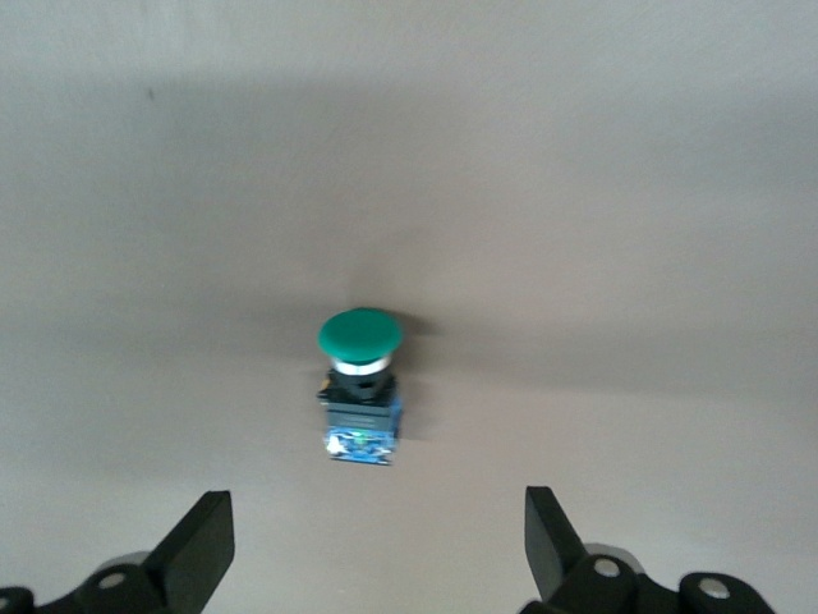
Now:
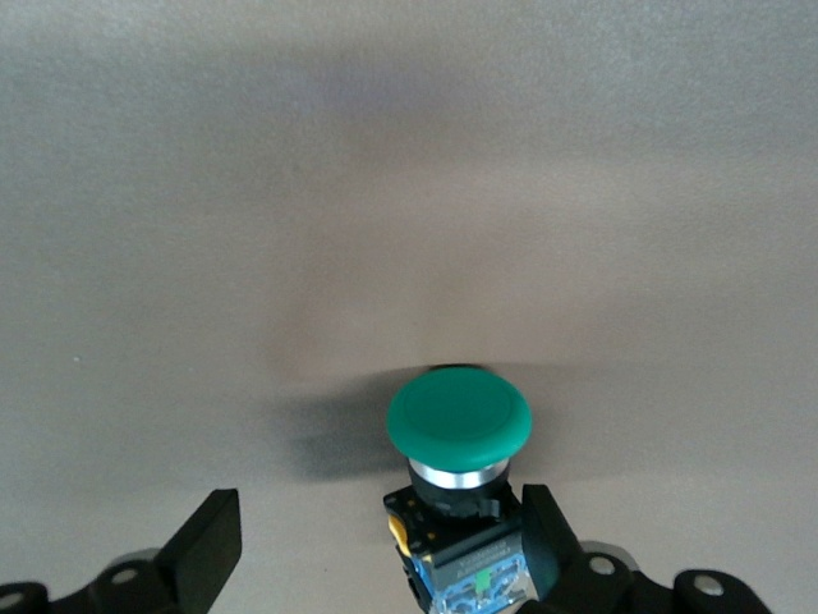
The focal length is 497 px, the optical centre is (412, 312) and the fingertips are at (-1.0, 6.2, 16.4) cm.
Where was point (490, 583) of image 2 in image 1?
[364, 442]
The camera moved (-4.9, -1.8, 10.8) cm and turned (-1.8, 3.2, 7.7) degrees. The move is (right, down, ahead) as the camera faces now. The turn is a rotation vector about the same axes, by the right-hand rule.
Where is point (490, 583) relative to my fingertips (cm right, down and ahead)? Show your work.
In image 1: (364, 442)
Lens distortion: small
With the camera's turn undone = (364, 442) rotated by (1.8, -3.2, -7.7) degrees = (353, 433)
Disparity in y = 433 - 583 = -150 px
Pixels from centre = 433 - 312 = 121 px
Depth = (focal length * move down - pixels from centre * move ahead) / disparity = (497 * (-1.8) - 121 * 10.8) / (-150) = (-894.6 - 1306.8) / (-150) = -2201.4 / (-150) = 14.7 cm
Right of the camera = (x - centre x) * depth / focal length = (490 - 412) * 14.7 / 497 = 2.3 cm
Down from the camera = (y - centre y) * depth / focal length = (583 - 312) * 14.7 / 497 = 8.0 cm
Offset = (right, down, depth) - fingertips = (2.3, 8.0, 14.7) - (-1.0, 6.2, 16.4) = (3.3, 1.8, -1.7) cm
Would the fingertips close on that exact spot? maybe
